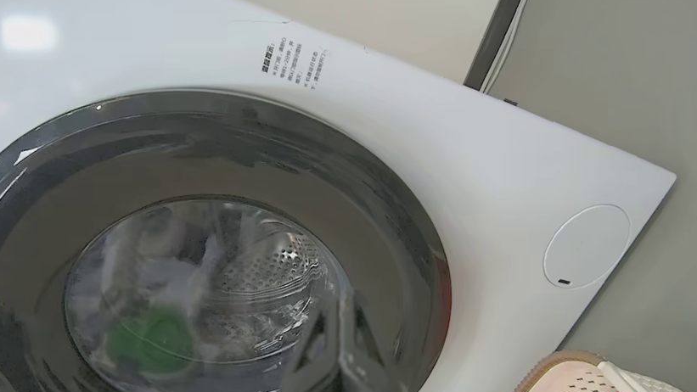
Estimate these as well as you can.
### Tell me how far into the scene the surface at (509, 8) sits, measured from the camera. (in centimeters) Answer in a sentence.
Along the camera's viewing axis, the surface at (509, 8) is 102.0 cm out.

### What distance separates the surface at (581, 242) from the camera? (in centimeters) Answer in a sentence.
The distance between the lens and the surface at (581, 242) is 52.5 cm.

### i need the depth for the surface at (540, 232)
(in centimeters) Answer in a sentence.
In this image, the depth of the surface at (540, 232) is roughly 50.6 cm.

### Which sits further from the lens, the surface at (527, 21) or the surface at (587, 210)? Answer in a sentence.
Seen from the camera, of the surface at (587, 210) and the surface at (527, 21) the further one is the surface at (527, 21).

